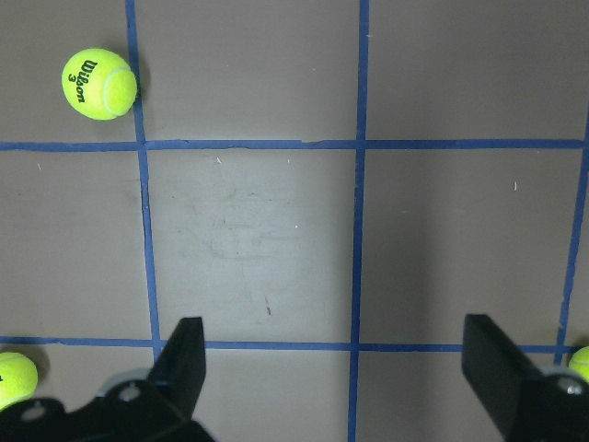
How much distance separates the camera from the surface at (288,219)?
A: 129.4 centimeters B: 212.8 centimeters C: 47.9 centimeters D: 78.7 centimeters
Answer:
C
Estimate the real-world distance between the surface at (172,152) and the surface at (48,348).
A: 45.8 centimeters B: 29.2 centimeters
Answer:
B
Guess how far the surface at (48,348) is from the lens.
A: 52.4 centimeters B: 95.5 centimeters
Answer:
A
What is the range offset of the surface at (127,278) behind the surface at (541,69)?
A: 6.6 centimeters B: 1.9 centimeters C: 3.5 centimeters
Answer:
A
